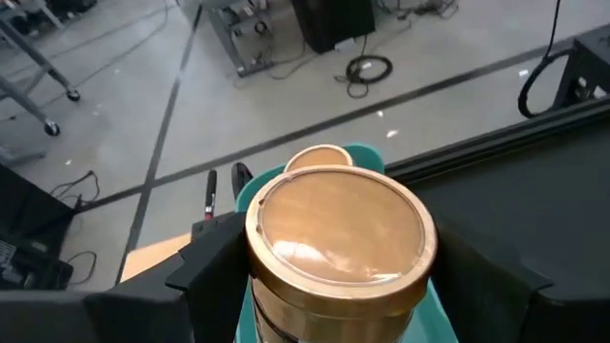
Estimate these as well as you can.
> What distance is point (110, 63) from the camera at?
I'd say 364.9 centimetres.
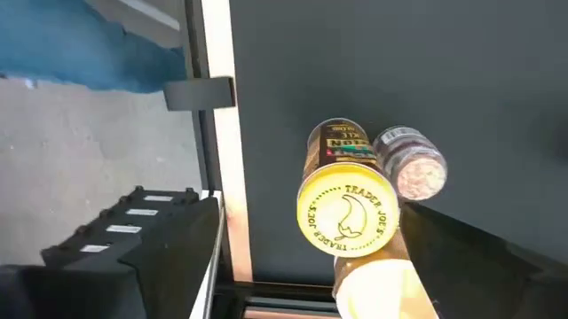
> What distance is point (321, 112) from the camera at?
I'd say 23.2 centimetres.
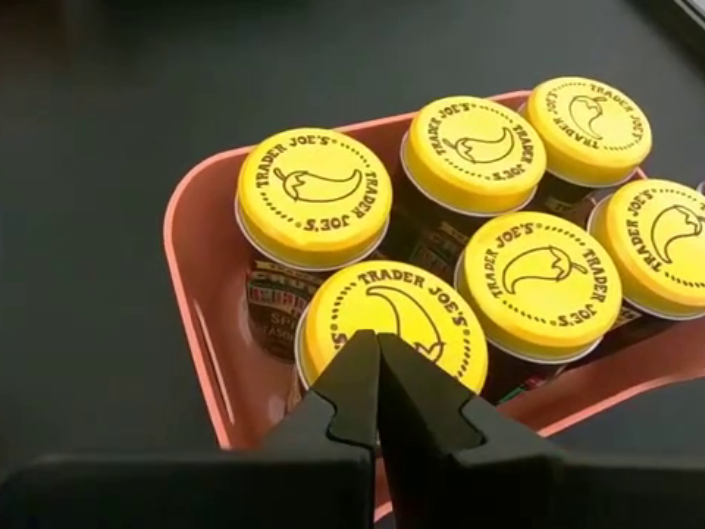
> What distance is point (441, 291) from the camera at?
I'd say 13.1 centimetres.
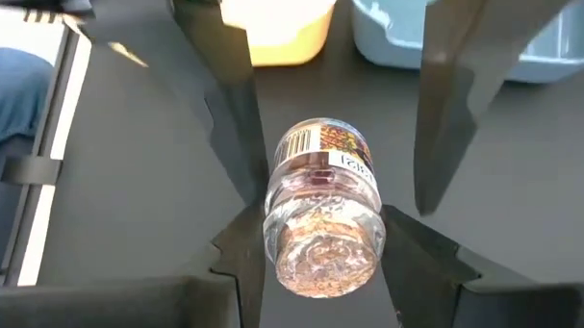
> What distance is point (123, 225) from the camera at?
I'd say 26.4 centimetres.
